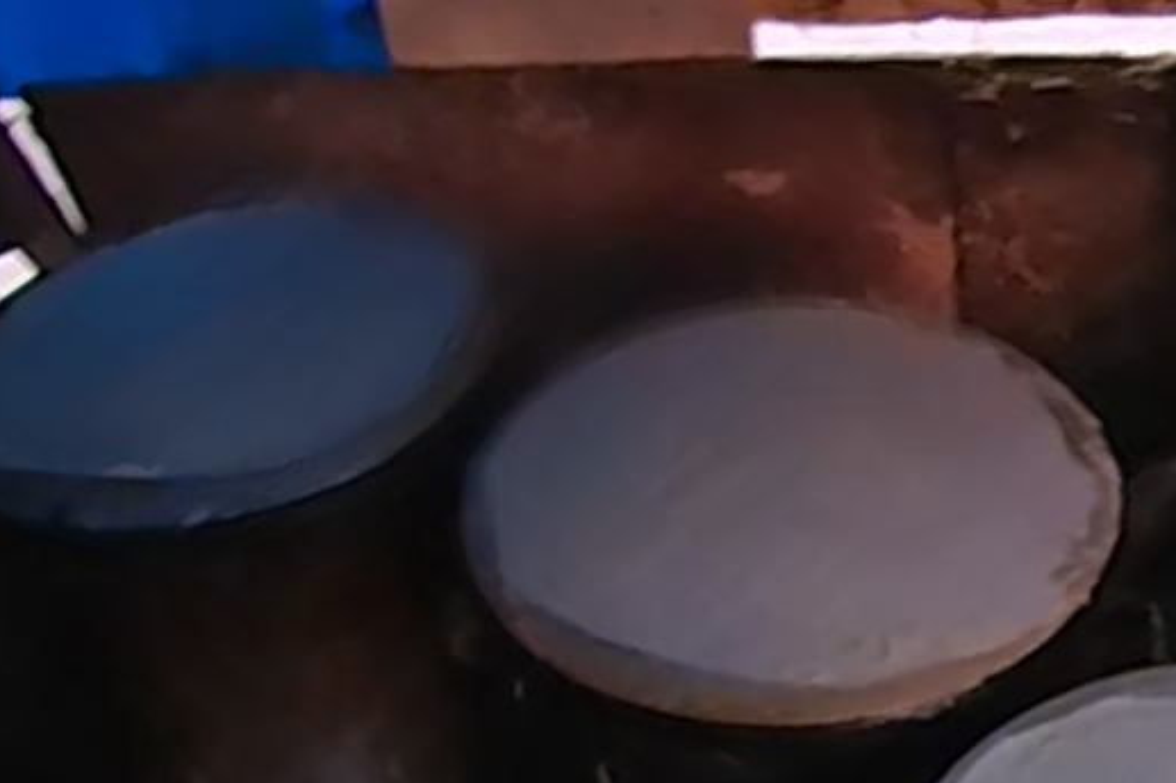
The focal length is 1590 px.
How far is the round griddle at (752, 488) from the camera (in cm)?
93.6
